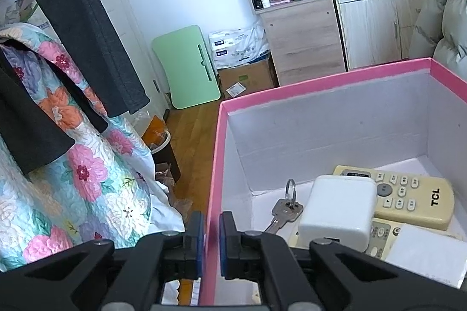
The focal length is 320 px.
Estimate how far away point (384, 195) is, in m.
0.24
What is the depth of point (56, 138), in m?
0.73
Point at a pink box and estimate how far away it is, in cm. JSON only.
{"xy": [402, 116], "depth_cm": 26.1}
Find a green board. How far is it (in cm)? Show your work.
Location: (182, 53)
Opposite edges: (173, 31), (199, 104)
Size in the image = √((199 - 173)² + (104 - 31)²) = 77 px
Actual size ≈ 58.9 cm
Depth = focal length · actual size / size in the image = 320 · 58.9 / 77 = 244.8 cm
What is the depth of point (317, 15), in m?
1.70
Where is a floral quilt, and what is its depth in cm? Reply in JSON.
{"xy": [94, 193], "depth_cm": 90.7}
